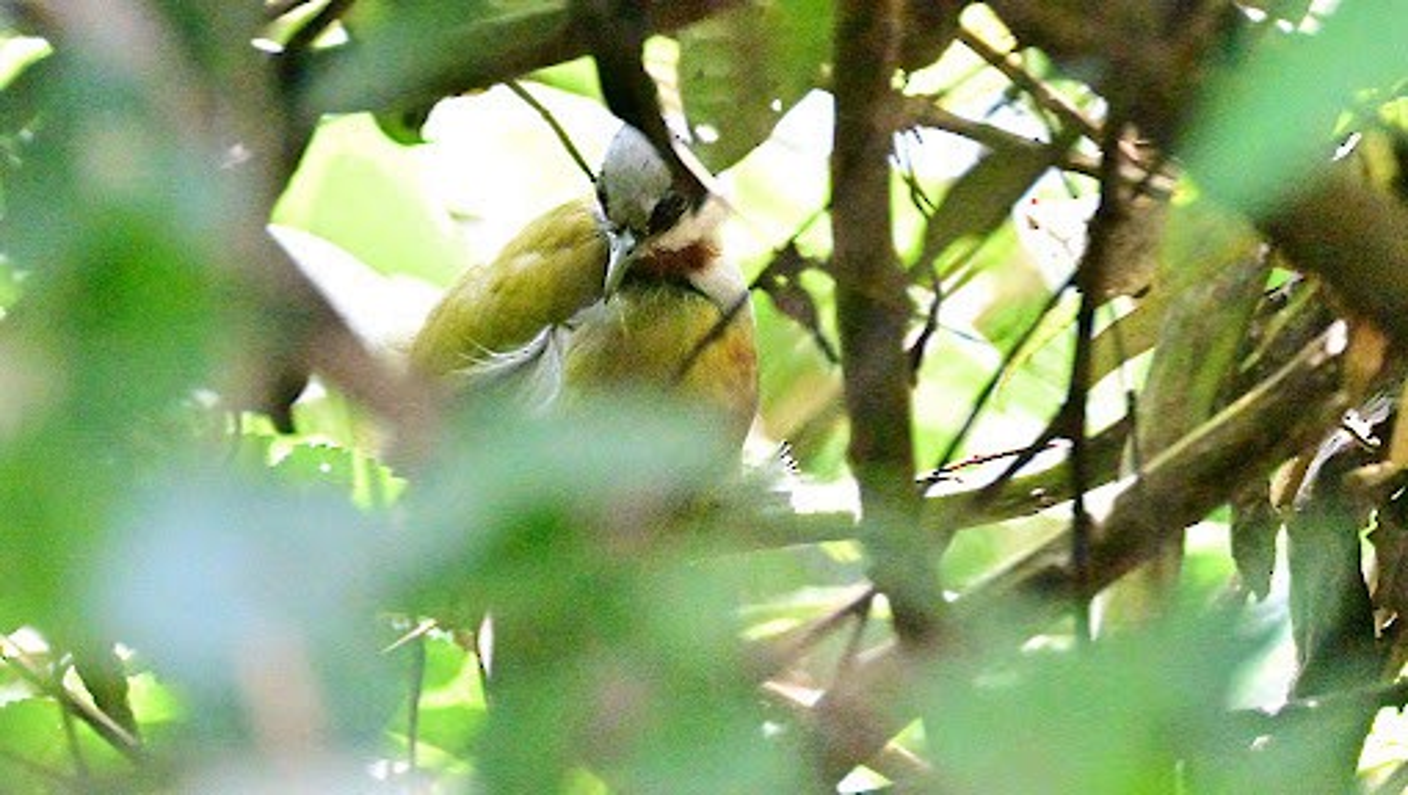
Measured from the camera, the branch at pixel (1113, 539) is 65.0 cm away.
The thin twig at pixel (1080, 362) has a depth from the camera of 62.9 cm.
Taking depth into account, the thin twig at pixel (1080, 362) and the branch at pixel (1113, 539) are 4.5 cm apart.
